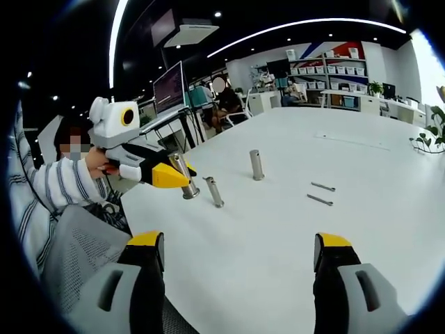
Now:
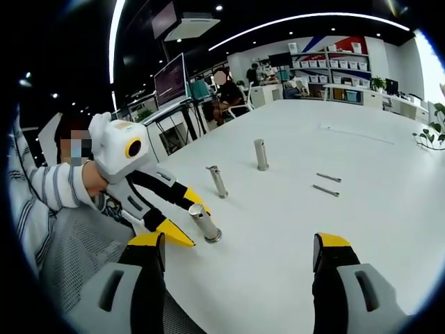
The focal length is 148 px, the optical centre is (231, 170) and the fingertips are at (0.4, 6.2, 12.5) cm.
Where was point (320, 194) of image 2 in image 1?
[314, 204]
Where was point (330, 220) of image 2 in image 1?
[324, 227]
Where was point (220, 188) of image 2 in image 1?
[216, 198]
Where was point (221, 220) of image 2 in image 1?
[218, 228]
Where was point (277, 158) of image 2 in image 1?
[272, 168]
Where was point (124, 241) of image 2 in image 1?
[123, 246]
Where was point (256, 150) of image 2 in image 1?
[252, 160]
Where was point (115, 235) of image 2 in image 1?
[114, 240]
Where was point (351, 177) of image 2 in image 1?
[346, 186]
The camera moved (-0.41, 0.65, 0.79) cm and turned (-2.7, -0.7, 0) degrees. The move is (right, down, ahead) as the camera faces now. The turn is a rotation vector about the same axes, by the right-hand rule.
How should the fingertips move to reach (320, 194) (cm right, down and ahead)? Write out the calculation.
Same point in image 1: (314, 204)
Lens distortion: too large to triangulate
Depth ≈ 21.4 cm
Right of the camera ≈ 14.9 cm
Down from the camera ≈ 4.1 cm
Offset = (right, down, depth) − fingertips = (14.9, 4.1, 21.4) − (0.4, 6.2, 12.5) = (14.5, -2.1, 8.9) cm
Between the fingers? no
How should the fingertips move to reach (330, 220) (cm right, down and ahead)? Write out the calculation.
Same point in image 1: (324, 227)
Lens distortion: too large to triangulate
Depth ≈ 16.8 cm
Right of the camera ≈ 14.2 cm
Down from the camera ≈ 7.3 cm
Offset = (right, down, depth) − fingertips = (14.2, 7.3, 16.8) − (0.4, 6.2, 12.5) = (13.8, 1.1, 4.3) cm
Between the fingers? no
